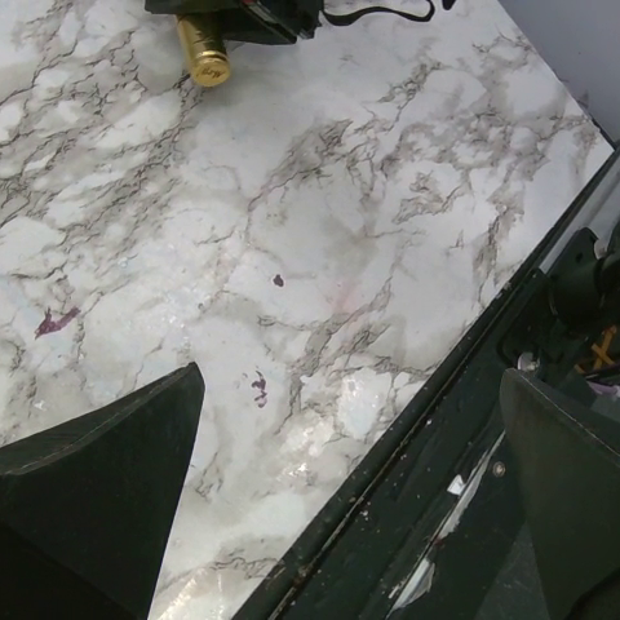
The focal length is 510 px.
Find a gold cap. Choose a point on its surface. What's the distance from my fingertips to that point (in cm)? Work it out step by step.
Where the fingertips would meet: at (350, 380), depth ≈ 14.9 cm
Gold cap: at (204, 48), depth ≈ 34.1 cm
Ahead = object depth − fingertip depth = 34.1 − 14.9 = 19.2 cm
Right of the fingertips ≈ -10.8 cm
Down from the fingertips ≈ -20.1 cm
Straight-line distance = √(ahead² + right² + down²) = √(19.2² + (-10.8)² + (-20.1)²) = 29.8 cm
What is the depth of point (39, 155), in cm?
32.9
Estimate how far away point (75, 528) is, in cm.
8.7
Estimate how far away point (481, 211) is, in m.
0.493
